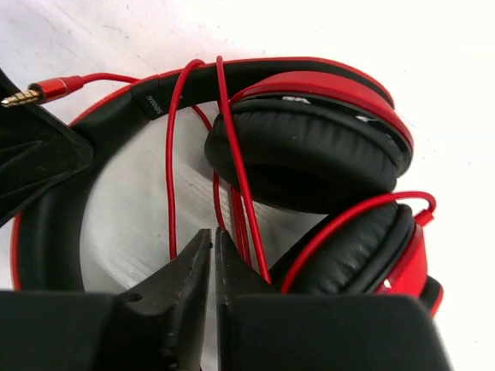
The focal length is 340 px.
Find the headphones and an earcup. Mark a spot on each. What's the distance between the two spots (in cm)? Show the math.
Headphones: at (326, 144), depth ~ 11.6 cm
Earcup: at (315, 159), depth ~ 11.8 cm
Gap across the image ~ 0.6 cm
Depth gap = 11.8 - 11.6 = 0.2 cm
Distance = sqrt(gap across the image**2 + depth gap**2) = sqrt(0.6**2 + 0.2**2) = 0.6 cm
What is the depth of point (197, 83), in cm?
15.7
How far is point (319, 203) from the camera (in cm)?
15.0
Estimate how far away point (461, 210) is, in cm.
21.4
